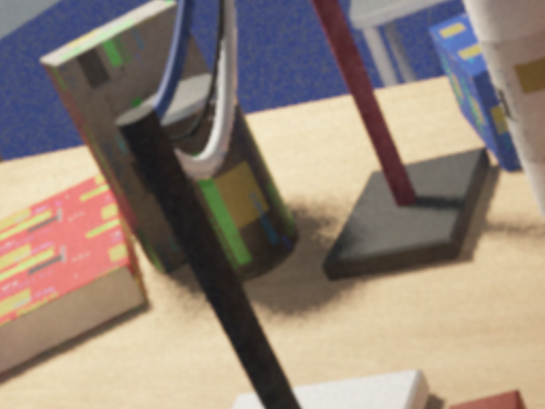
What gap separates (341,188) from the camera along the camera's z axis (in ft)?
2.566

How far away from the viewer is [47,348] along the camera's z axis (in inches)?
29.34

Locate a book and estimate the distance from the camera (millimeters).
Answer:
(32, 284), 770 millimeters

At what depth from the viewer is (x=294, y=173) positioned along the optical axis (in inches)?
33.16

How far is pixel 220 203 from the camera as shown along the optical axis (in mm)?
688

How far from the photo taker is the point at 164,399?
2.059 feet

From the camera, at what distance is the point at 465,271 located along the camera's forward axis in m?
0.612

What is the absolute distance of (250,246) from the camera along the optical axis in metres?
0.700

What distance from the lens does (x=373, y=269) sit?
2.130ft
